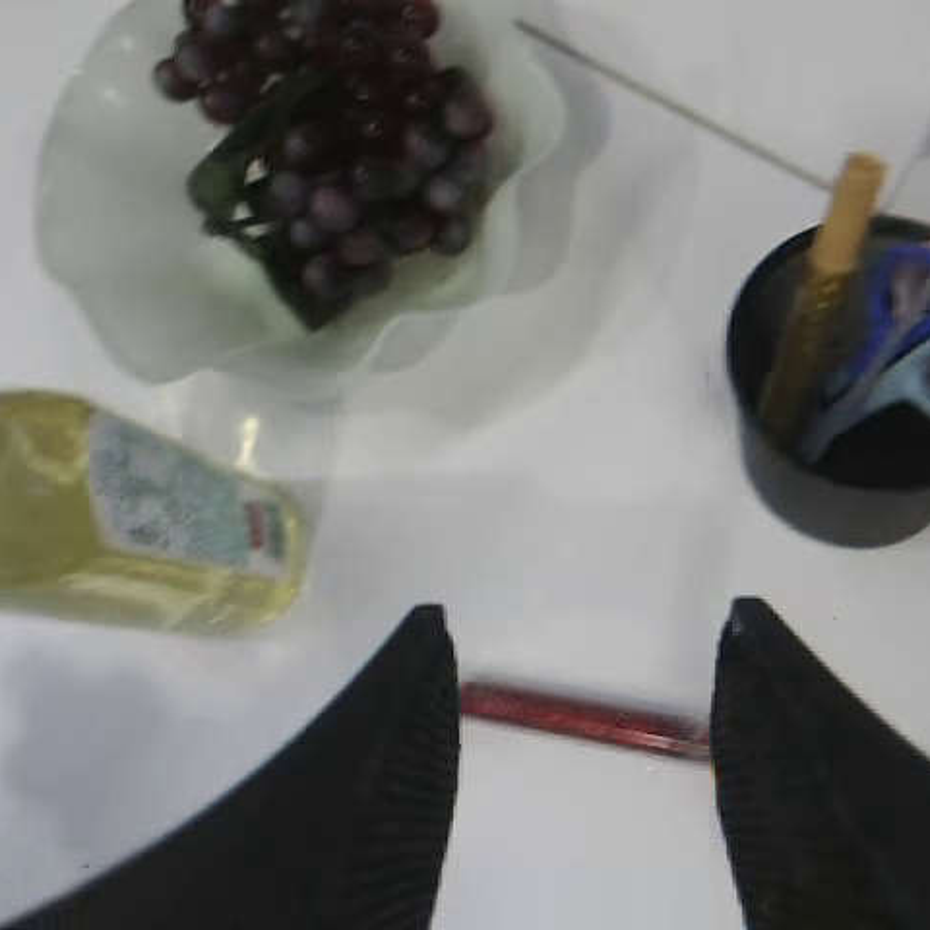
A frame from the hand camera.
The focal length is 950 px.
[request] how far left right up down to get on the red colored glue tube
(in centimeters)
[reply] 3.0 to the right, 16.1 down
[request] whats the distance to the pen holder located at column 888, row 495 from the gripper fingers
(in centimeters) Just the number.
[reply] 15.2
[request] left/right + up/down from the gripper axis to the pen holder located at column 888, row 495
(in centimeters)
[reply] 8.3 to the right, 4.6 down
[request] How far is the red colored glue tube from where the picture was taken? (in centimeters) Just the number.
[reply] 33.1
